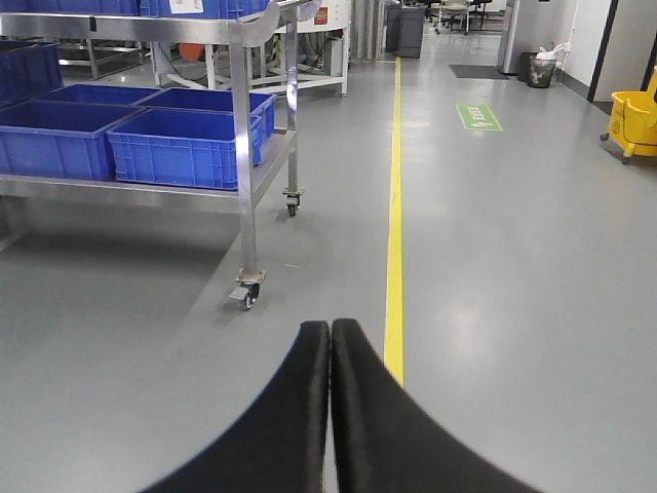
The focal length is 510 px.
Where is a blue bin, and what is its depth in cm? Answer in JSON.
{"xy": [181, 148], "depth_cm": 141.8}
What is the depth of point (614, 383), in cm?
146.0
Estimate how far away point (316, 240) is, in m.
2.027
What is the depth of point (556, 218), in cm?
243.9
